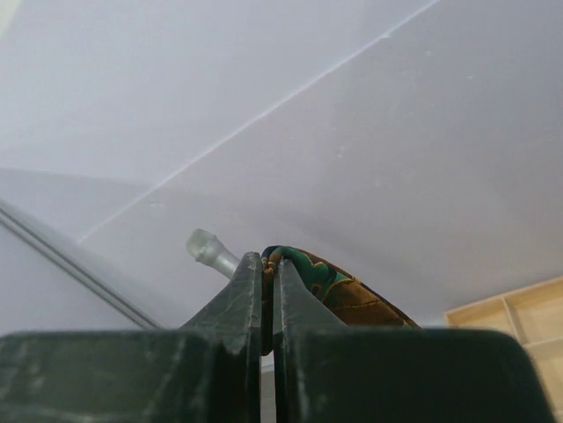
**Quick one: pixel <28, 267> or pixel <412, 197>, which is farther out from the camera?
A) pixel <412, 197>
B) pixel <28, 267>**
B

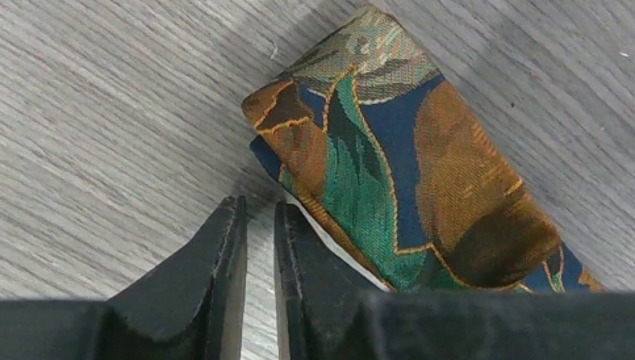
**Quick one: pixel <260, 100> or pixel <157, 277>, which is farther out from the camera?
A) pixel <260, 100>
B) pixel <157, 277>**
A

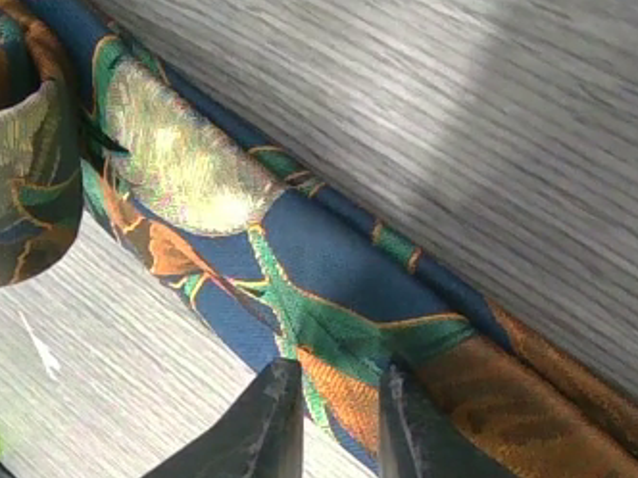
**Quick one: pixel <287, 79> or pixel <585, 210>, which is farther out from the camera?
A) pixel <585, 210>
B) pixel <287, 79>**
B

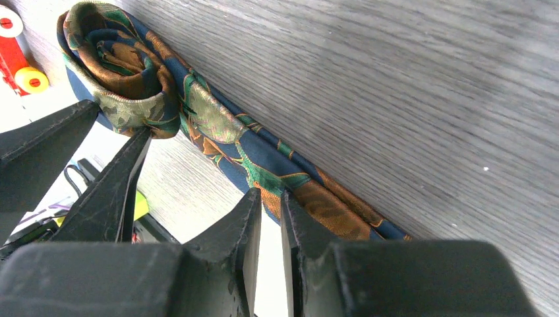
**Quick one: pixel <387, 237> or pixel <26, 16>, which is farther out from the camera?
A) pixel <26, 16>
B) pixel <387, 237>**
A

